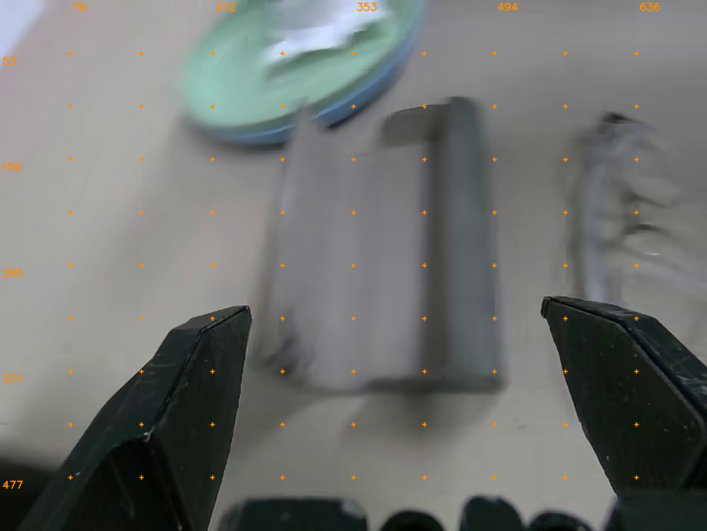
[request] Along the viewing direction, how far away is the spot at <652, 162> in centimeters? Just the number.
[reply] 20.3
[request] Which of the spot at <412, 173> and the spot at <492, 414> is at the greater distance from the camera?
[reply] spot at <412, 173>
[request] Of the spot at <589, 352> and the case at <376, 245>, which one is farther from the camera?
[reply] case at <376, 245>
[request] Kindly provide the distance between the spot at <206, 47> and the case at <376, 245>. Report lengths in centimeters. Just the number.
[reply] 24.4
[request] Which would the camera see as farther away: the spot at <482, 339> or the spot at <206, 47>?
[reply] spot at <206, 47>
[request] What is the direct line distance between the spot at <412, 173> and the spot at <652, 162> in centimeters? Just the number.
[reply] 11.5
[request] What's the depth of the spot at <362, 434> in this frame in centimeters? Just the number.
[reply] 18.9
